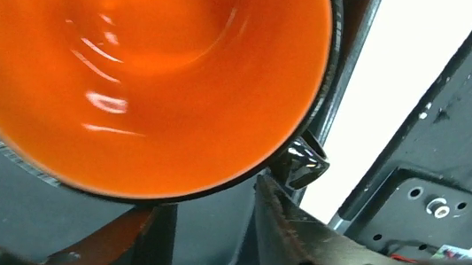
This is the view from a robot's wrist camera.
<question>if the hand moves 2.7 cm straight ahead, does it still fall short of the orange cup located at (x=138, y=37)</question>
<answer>Yep</answer>
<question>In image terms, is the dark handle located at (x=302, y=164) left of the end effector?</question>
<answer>Nope</answer>
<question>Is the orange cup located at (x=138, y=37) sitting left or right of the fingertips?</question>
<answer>left</answer>
